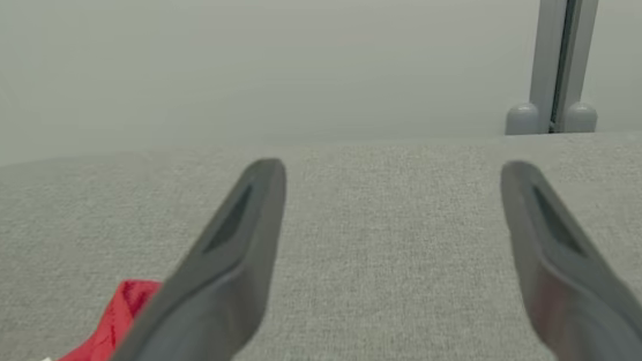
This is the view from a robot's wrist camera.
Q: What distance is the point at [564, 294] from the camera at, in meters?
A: That's 0.074 m.
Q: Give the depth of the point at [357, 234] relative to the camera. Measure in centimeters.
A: The point at [357, 234] sits about 29.9 cm away.
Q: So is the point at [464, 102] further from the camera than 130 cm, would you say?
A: No
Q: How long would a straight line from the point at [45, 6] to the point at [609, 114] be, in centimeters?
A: approx 67.8 cm
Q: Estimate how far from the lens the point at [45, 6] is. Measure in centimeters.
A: Roughly 67.6 cm.
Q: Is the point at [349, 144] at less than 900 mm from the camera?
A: Yes
